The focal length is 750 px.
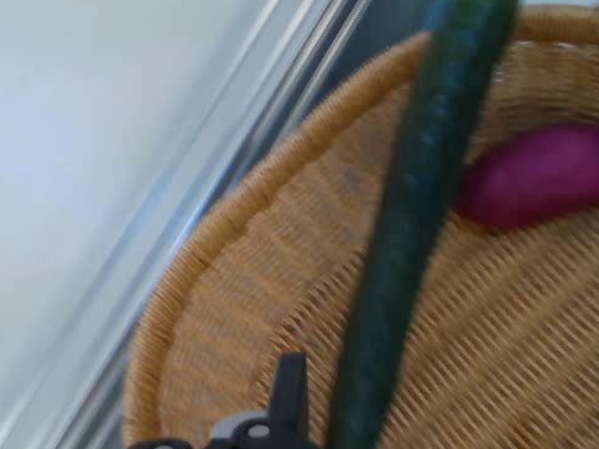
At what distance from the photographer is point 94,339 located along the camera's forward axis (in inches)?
20.88

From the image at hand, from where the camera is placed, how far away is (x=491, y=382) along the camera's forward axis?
402 millimetres

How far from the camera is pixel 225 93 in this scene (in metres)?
0.579

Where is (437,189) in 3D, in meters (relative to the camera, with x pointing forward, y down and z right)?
(0.384, -0.018, 0.071)

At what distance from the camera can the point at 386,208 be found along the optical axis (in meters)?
0.392

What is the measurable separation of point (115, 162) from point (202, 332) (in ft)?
0.622

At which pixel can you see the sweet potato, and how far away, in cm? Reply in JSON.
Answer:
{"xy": [566, 175], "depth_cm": 38.4}

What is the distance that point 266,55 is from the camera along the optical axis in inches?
22.84

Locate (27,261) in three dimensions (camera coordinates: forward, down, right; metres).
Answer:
(0.553, 0.027, -0.196)

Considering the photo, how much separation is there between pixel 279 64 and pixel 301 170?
166mm

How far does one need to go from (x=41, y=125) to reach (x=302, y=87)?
19.5 centimetres

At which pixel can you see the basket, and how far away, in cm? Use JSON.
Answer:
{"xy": [183, 306], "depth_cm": 43.5}

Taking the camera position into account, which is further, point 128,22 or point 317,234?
point 128,22

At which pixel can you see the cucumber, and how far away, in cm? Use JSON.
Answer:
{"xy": [417, 194], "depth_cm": 38.4}

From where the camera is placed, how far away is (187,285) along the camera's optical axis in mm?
433

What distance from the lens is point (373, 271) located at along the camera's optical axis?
1.284 ft

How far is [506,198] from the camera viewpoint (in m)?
0.393

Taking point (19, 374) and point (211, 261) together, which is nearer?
point (211, 261)

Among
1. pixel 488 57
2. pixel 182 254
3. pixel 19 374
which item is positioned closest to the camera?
pixel 488 57

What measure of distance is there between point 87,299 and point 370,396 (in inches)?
9.82
